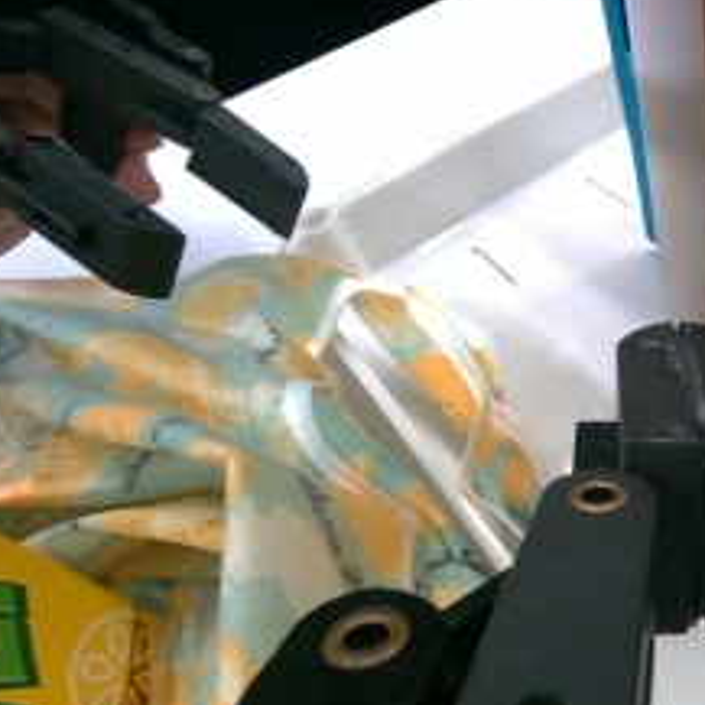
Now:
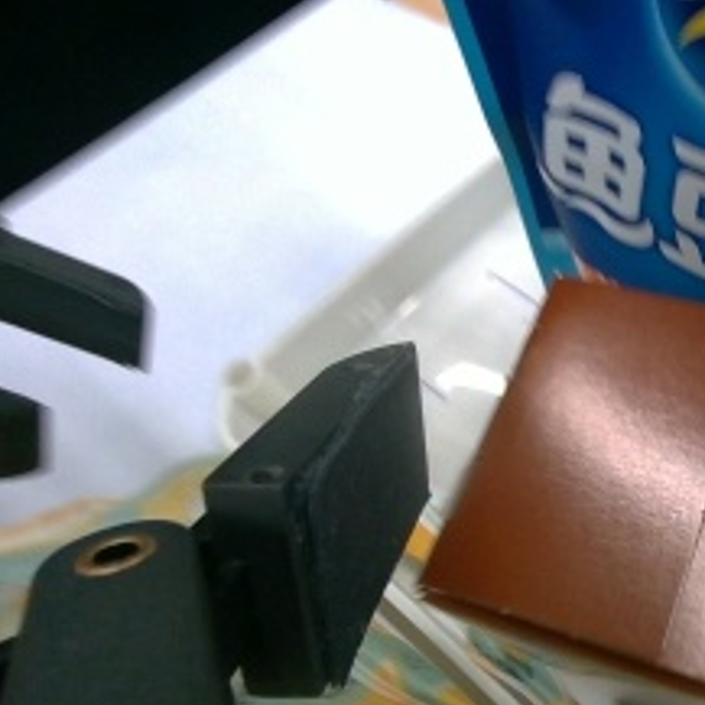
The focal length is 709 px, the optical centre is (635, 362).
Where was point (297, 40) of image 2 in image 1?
[457, 7]
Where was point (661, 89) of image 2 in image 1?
out of view
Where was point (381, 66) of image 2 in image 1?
[527, 23]
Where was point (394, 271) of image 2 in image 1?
[489, 156]
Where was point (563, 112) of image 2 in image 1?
out of view
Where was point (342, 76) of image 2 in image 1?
[490, 31]
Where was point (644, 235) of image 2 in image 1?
out of view
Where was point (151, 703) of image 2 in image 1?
on the gripper
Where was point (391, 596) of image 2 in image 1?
[394, 416]
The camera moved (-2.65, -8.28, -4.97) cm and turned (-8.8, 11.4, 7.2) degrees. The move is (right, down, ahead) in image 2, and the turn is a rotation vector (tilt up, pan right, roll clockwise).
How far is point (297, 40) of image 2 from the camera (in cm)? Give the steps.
Match in image 1: (457, 7)
Lens distortion: small
With the camera's turn undone = (457, 7) rotated by (8.8, -11.4, -7.2) degrees = (209, -141)
Disparity in y = -141 - 40 = -181 px
Pixels from centre = -141 - 362 = -503 px
Depth = (focal length × move down - pixels from centre × move ahead) / disparity = (709 × (-8.28) - (-503) × (-4.97)) / (-181) = (-5870.52 - 2499.91) / (-181) = -8370.43 / (-181) = 46.2 cm
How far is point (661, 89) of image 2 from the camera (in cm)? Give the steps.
Match in image 1: out of view, so can't triangulate
Estimated depth ≈ 16.2 cm
